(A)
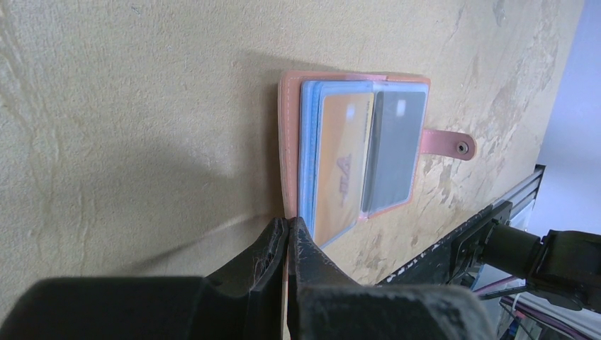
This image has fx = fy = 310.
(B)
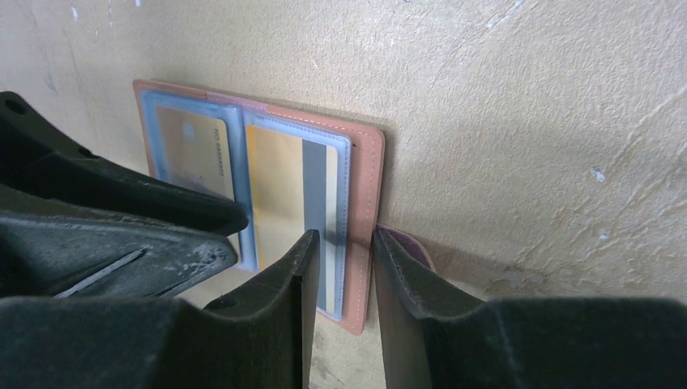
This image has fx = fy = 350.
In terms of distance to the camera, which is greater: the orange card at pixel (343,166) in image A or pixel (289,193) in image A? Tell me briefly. That's the orange card at pixel (343,166) in image A.
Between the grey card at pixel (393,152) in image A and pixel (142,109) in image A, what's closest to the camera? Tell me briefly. Pixel (142,109) in image A is in front.
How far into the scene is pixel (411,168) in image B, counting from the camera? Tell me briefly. Around 133 mm.
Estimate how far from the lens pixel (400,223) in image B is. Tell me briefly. Looks like 145 mm.
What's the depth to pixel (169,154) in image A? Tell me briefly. Close to 125 mm.
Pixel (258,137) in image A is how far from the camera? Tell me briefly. Estimated at 151 mm.
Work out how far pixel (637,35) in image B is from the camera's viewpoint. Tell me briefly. Estimated at 87 mm.
